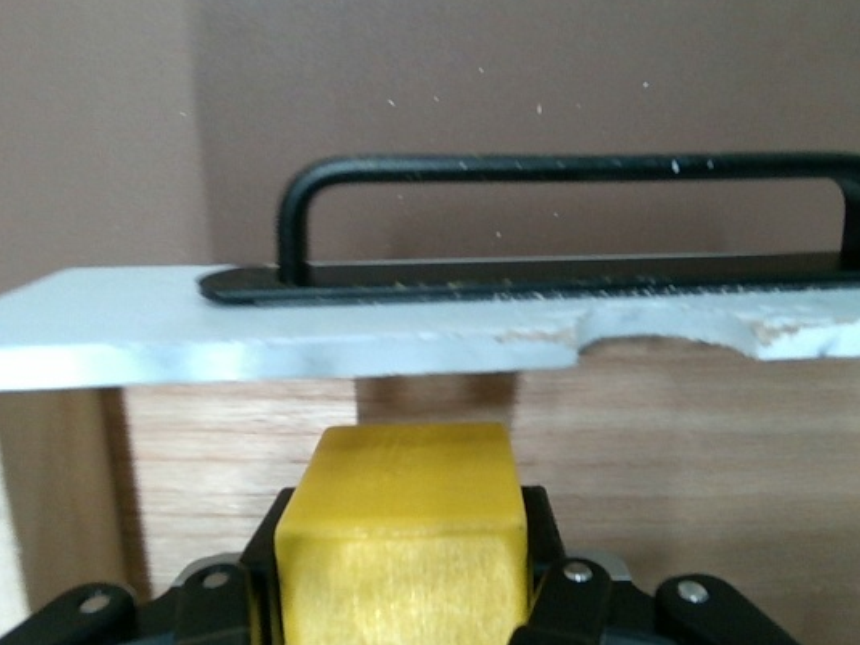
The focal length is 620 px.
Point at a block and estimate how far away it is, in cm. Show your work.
Location: (402, 552)
Opposite edges: (275, 547), (526, 547)
Size in the image = 526 - 275 = 251 px
Actual size ≈ 5.0 cm
Depth = focal length · actual size / size in the image = 620 · 5.0 / 251 = 12.4 cm
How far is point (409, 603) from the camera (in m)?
0.12
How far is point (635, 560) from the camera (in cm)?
21.1
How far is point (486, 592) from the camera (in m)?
0.12
